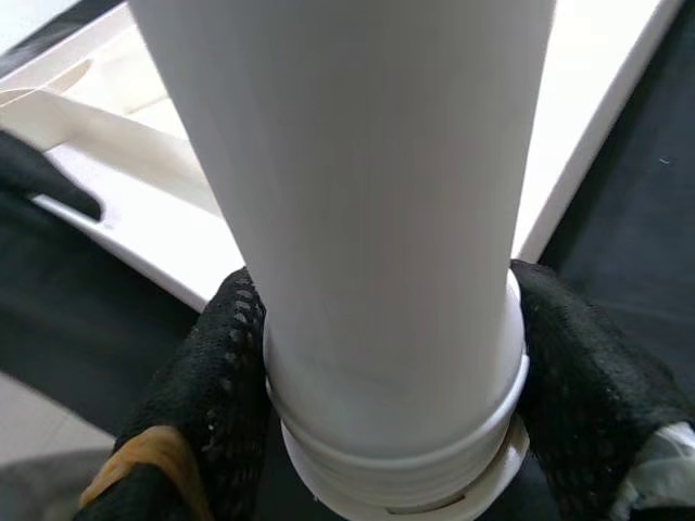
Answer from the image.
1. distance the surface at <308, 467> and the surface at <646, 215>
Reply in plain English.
They're about 154 mm apart.
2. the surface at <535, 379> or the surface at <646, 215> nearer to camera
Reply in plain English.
The surface at <535, 379> is closest.
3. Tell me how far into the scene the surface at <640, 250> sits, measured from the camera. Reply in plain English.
153 mm or so.
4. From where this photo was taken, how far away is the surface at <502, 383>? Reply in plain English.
That's 64 mm.
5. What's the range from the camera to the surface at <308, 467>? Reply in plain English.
72 mm or so.
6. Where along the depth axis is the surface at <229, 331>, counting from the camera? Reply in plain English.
It's 67 mm away.
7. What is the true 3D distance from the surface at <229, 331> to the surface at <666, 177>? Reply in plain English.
I'd say 177 mm.
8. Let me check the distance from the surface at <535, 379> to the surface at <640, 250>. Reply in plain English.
113 mm
